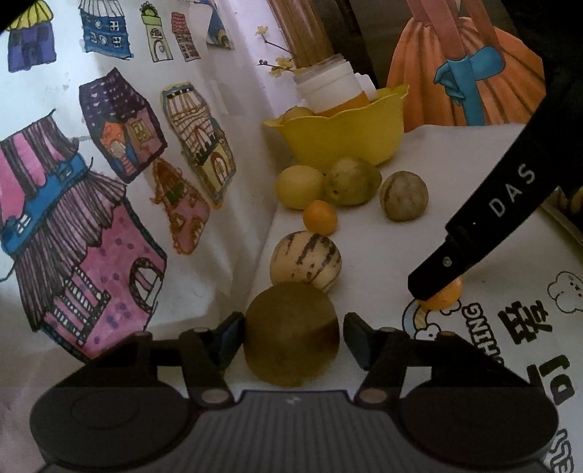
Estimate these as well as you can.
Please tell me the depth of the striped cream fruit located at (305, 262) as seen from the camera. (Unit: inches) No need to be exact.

Somewhere near 7 inches.

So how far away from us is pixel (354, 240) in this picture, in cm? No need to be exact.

Close to 25 centimetres.

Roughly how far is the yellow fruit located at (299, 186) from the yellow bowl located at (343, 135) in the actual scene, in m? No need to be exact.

The distance is about 0.08 metres.

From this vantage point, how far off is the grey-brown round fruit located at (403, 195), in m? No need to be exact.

About 0.23 metres.

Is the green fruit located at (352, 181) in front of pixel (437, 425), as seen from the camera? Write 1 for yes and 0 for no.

0

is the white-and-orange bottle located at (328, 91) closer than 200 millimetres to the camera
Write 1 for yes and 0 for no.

0

